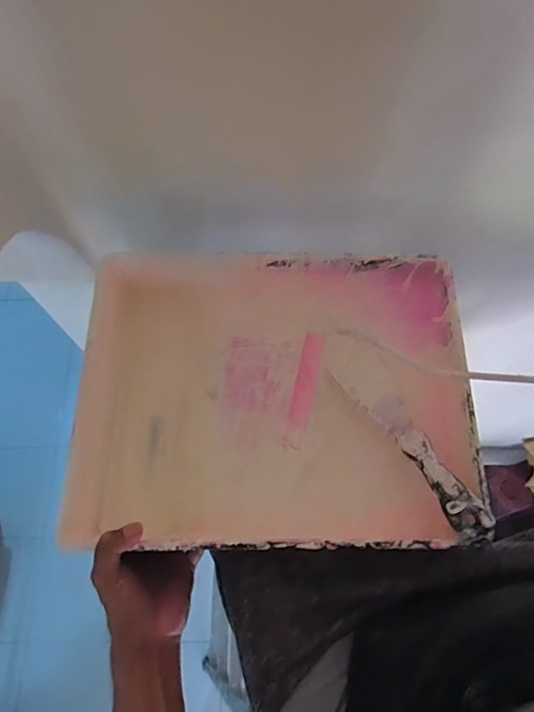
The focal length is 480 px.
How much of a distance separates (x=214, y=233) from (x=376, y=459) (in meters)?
0.33

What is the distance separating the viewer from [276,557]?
0.41 meters

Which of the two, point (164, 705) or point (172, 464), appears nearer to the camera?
point (164, 705)

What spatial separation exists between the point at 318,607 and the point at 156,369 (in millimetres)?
286

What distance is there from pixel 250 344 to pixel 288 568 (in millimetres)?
215

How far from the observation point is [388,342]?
0.48 metres

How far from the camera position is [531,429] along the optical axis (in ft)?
4.87

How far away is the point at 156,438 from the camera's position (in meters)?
0.51

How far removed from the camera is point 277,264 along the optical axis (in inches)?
19.70

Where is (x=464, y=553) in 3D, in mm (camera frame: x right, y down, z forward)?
(170, 171, 417)

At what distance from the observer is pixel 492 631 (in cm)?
34.5

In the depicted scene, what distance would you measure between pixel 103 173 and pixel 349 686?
0.53 metres

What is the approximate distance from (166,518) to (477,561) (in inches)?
10.93

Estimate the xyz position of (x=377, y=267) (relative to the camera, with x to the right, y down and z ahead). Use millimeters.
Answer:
(114, -91, 499)

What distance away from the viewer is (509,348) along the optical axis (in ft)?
4.19

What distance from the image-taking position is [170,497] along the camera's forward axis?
0.47 meters

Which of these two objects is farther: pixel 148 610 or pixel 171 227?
pixel 171 227

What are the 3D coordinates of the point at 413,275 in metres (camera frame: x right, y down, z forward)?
(0.155, -0.085, 0.513)

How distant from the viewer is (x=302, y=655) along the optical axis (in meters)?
0.37

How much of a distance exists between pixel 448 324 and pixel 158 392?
1.005 feet

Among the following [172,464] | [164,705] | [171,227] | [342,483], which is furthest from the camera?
[171,227]

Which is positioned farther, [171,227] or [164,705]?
[171,227]

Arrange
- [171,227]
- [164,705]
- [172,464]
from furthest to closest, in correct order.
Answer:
1. [171,227]
2. [172,464]
3. [164,705]
